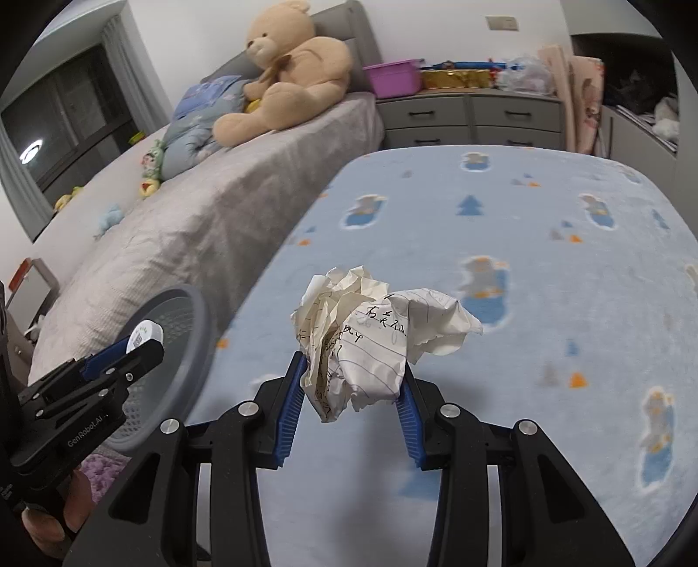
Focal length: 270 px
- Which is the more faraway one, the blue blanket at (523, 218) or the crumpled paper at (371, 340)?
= blue blanket
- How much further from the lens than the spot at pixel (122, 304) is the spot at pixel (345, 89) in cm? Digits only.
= 64
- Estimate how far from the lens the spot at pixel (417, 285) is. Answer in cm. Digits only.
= 25
